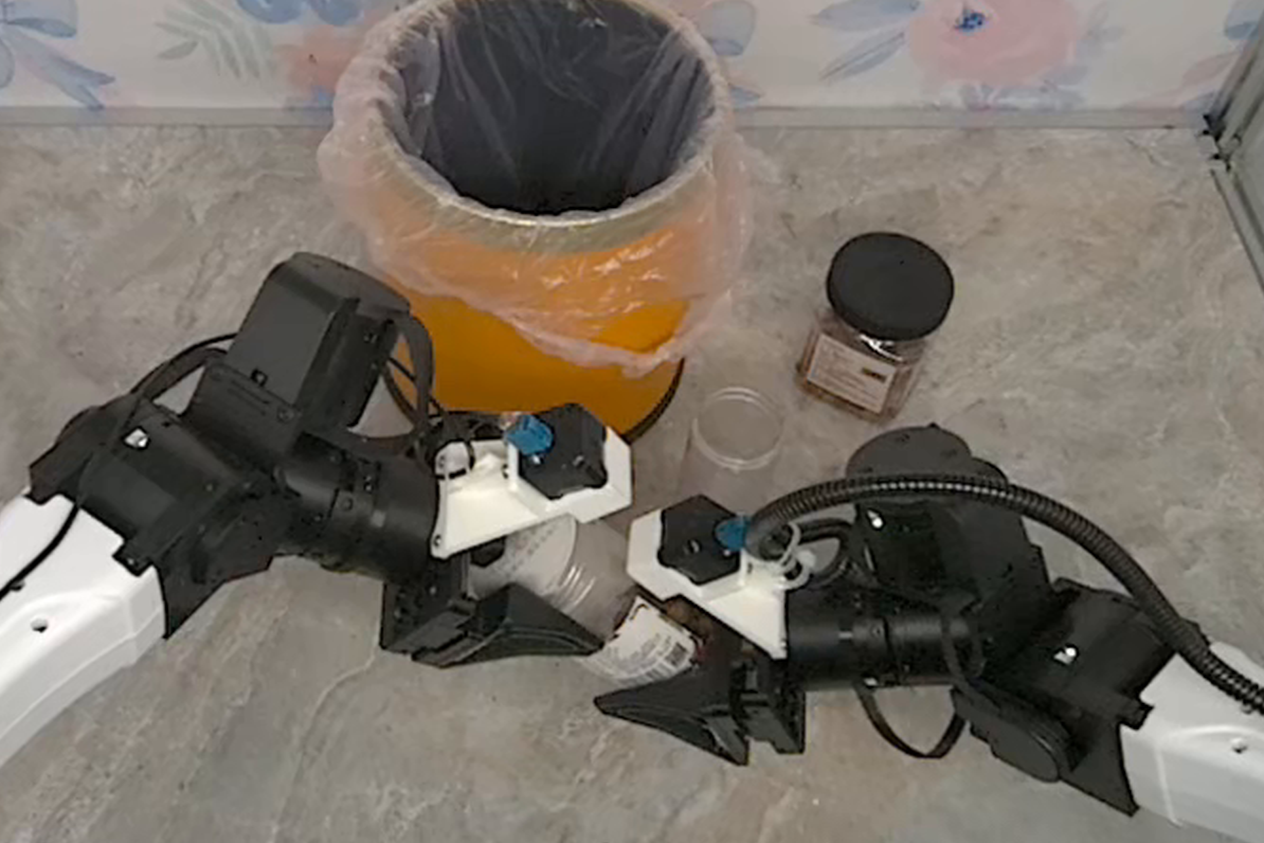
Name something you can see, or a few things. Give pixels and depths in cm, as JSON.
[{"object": "labelled flower tea jar", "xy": [889, 285], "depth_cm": 99.2}, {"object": "clear plastic bin liner", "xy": [491, 143], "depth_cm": 102.9}]
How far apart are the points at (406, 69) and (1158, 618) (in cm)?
54.3
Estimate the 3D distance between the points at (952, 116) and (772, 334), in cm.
32.2
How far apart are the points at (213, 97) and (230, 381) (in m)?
0.694
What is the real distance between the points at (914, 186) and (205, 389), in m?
0.779
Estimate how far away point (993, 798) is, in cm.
87.3
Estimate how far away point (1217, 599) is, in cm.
95.7
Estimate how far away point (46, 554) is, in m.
0.507
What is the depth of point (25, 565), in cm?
50.2
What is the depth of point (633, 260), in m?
0.839
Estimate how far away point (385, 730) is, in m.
0.901
